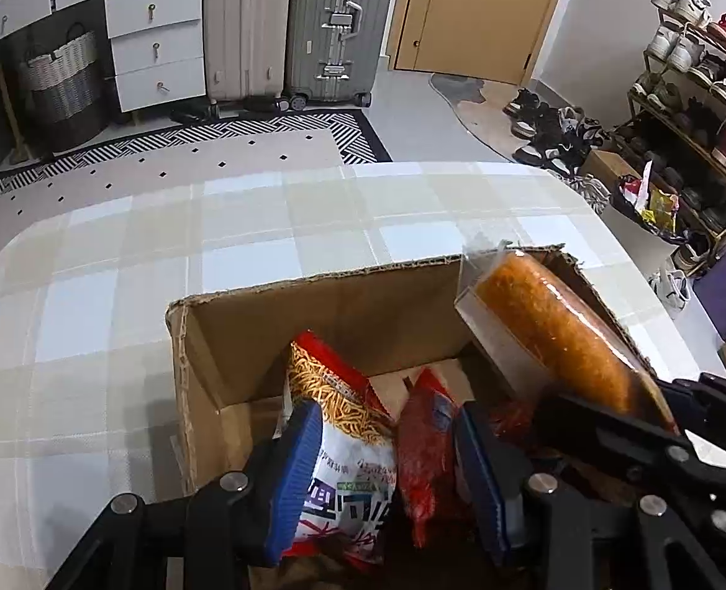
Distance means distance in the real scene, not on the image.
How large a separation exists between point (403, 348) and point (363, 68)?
5.501 ft

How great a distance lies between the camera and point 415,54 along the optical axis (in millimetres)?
2086

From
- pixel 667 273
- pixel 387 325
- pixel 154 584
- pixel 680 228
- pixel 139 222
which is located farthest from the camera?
pixel 667 273

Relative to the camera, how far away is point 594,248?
42.2 cm

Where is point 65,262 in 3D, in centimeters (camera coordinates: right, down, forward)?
(-30.6, -3.7, 30.3)

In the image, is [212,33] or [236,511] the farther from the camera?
[212,33]

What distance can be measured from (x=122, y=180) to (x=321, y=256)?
1.389 m

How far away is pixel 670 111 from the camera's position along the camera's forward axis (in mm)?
1191

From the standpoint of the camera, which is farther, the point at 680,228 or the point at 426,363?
the point at 680,228

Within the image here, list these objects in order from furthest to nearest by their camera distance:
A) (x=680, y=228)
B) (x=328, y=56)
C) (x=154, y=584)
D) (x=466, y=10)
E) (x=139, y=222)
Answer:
(x=466, y=10)
(x=328, y=56)
(x=680, y=228)
(x=139, y=222)
(x=154, y=584)

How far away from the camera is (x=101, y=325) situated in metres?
0.269

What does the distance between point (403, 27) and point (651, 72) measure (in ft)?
4.772

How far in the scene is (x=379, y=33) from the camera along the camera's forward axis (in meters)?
1.391

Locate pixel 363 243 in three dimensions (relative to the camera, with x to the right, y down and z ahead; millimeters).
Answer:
(0, -49, 363)

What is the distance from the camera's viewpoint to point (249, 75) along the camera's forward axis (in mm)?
1438

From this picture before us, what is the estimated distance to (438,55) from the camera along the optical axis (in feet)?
6.928

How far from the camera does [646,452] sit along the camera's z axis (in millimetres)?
82

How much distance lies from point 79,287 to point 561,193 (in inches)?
23.98

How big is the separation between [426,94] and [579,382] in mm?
2285

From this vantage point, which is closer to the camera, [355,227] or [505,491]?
[505,491]

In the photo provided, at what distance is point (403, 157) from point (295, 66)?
642 mm

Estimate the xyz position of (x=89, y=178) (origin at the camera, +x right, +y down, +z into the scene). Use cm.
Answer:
(-117.9, -50.7, 127.1)

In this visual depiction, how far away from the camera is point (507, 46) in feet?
6.903
